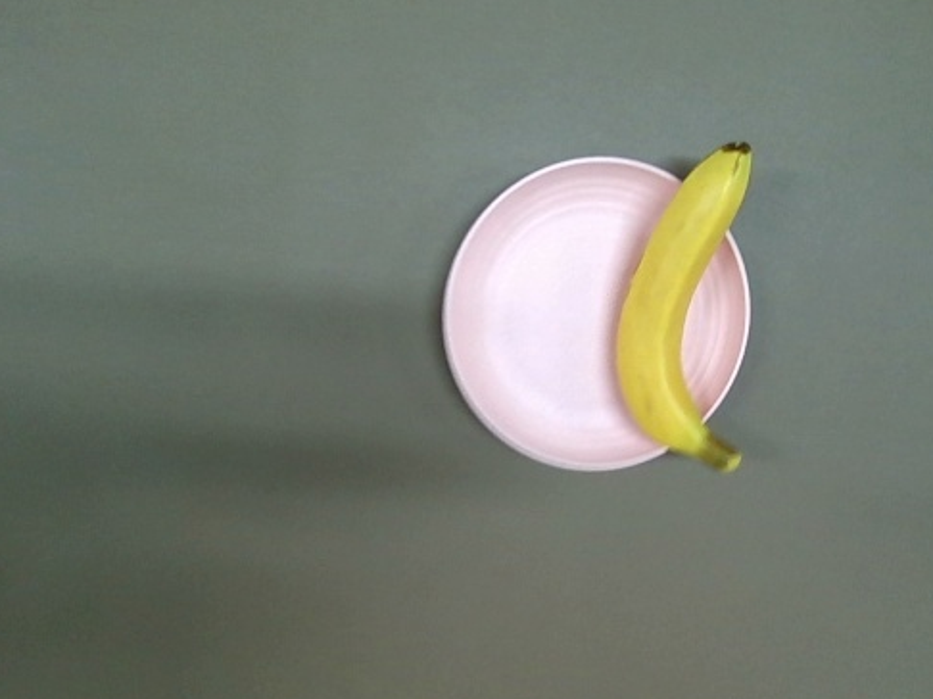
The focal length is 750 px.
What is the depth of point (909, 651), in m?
0.588
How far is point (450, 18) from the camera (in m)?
0.436
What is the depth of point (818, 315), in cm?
51.0
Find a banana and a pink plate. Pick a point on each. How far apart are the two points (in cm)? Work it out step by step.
Banana: pixel (686, 237), depth ~ 43.6 cm
Pink plate: pixel (546, 264), depth ~ 47.4 cm
Gap in the image plane ~ 8.4 cm
Depth gap = 47.4 - 43.6 = 3.8 cm
Straight-line distance = sqrt(gap in the image plane**2 + depth gap**2) = sqrt(8.4**2 + 3.8**2) = 9.2 cm
